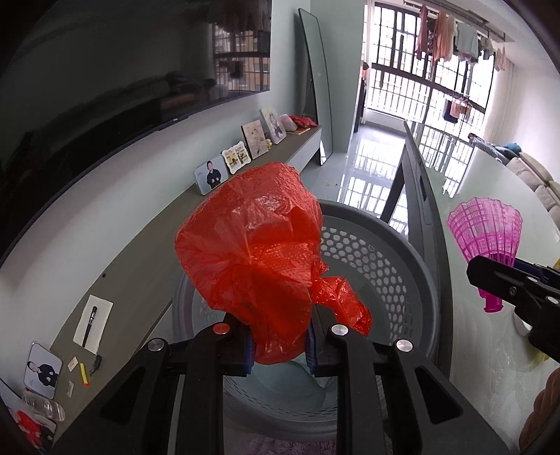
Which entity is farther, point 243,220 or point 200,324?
point 200,324

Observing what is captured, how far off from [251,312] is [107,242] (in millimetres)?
722

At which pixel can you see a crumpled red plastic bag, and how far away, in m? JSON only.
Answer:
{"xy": [257, 253], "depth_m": 0.076}

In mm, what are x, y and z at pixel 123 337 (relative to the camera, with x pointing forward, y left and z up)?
(399, 405, -269)

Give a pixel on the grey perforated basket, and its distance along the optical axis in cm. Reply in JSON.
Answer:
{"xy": [381, 259], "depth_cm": 24.8}

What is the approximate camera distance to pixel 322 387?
0.303 meters

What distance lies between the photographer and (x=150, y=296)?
0.496m

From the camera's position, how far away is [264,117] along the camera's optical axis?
1.113 m

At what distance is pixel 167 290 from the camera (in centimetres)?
51.7

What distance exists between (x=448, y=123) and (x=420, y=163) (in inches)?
140.05

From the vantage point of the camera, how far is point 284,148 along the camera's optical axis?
118.8cm

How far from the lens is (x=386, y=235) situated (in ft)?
0.766

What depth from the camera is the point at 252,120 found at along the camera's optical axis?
3.702 feet

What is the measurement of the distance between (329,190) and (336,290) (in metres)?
1.540

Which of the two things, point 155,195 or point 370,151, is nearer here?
point 155,195

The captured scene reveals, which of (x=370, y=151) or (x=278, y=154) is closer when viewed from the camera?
(x=278, y=154)

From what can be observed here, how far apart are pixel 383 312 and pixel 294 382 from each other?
0.203m

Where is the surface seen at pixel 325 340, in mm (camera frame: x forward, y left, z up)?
(74, -17, -40)

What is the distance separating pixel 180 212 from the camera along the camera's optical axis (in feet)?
2.448
